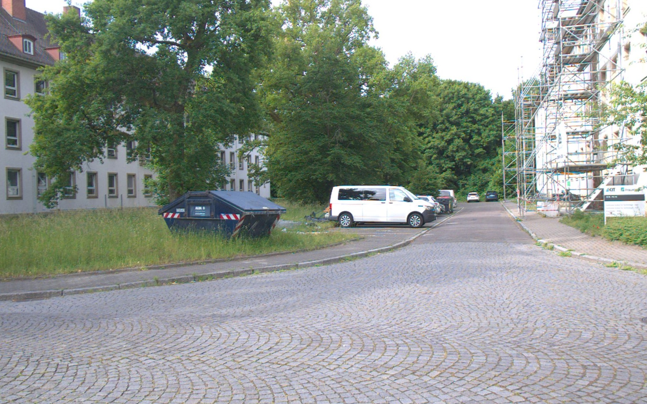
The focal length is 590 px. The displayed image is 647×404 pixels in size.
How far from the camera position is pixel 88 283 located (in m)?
12.1

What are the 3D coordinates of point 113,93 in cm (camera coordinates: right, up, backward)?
(-1232, 610, -3479)

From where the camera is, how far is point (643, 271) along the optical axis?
1178cm

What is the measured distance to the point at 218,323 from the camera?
23.6 feet

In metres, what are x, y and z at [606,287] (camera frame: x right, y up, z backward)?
(4.48, -1.30, -9.40)

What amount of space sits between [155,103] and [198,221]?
20.9 meters

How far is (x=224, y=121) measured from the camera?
106 feet

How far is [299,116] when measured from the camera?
1805 inches

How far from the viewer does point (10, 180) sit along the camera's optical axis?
147ft

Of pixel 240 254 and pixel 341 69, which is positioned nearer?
pixel 240 254

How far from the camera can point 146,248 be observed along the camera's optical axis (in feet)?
48.7

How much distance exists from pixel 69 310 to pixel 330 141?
36635mm

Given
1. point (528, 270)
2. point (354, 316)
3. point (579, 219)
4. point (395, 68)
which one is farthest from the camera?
point (395, 68)

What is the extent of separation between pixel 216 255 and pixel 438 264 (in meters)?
5.56

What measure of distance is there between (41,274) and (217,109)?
19.5 meters

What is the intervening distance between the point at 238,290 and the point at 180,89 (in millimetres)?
24153

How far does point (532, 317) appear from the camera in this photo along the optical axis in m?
7.09

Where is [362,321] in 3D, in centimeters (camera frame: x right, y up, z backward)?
(46, -138, -720)

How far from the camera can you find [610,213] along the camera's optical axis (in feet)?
65.8

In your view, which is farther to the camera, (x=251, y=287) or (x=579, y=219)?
(x=579, y=219)

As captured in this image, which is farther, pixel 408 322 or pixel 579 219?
pixel 579 219

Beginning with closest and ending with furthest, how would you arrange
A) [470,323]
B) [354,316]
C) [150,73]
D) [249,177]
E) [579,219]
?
1. [470,323]
2. [354,316]
3. [579,219]
4. [150,73]
5. [249,177]

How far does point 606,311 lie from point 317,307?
12.0ft
